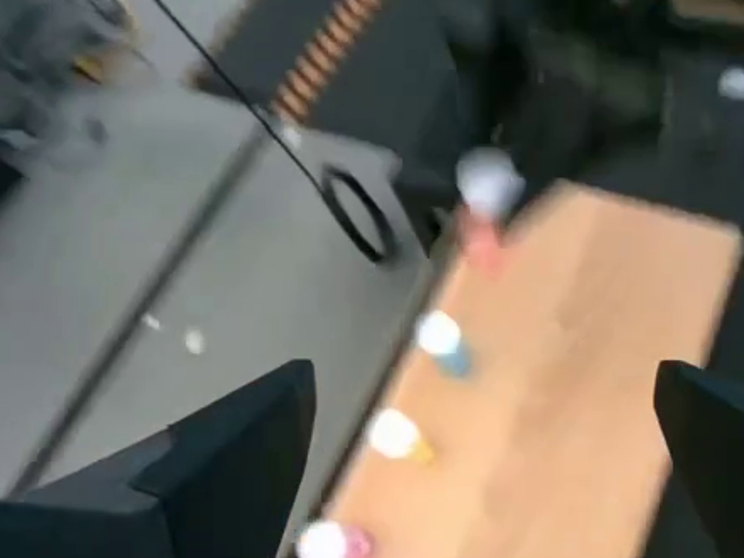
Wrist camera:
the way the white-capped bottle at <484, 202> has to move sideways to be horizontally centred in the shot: left.
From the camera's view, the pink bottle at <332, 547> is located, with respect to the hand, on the left.
